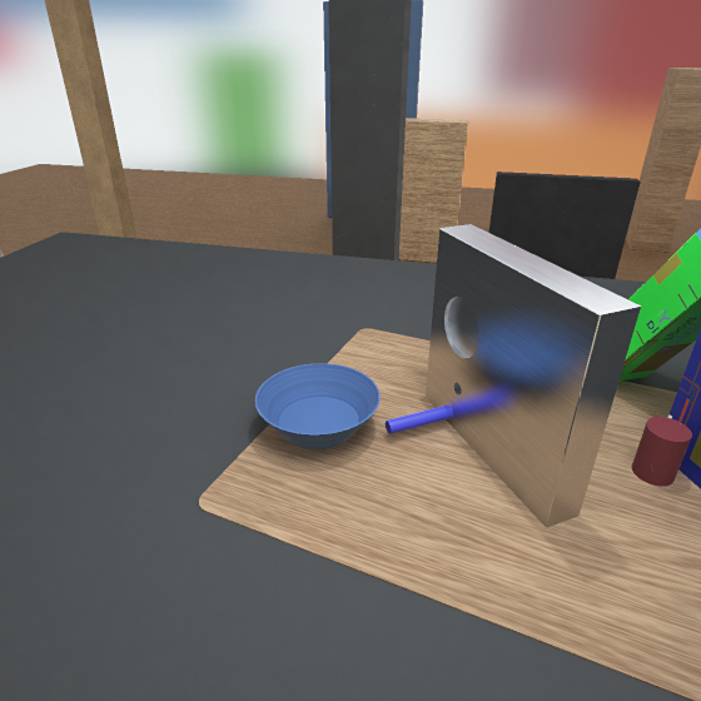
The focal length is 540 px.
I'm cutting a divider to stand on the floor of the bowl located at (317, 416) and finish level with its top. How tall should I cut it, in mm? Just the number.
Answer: 23
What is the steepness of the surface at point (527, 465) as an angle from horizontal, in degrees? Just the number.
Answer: 90
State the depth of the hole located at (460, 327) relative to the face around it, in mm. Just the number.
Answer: 3
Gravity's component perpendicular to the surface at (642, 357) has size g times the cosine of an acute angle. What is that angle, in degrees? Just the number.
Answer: 58
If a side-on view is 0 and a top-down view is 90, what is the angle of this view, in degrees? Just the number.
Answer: 30
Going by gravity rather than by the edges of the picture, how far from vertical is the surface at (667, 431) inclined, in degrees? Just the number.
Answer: 90
